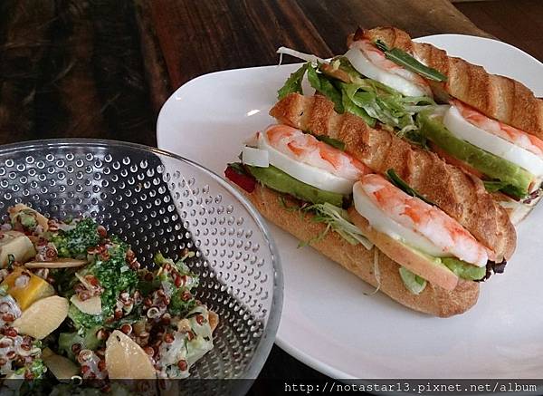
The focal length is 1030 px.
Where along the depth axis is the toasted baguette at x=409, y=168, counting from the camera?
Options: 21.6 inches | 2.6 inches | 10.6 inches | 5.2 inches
21.6 inches
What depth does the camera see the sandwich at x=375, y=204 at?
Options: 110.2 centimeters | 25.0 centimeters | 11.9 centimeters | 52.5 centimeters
52.5 centimeters
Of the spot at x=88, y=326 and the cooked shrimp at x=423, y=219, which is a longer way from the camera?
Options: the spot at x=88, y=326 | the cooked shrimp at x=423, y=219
the cooked shrimp at x=423, y=219
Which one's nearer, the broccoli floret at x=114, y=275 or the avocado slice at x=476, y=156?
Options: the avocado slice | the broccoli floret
the broccoli floret
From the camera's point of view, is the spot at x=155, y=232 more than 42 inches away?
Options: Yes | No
No
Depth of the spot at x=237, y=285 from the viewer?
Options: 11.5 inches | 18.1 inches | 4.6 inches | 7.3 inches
18.1 inches
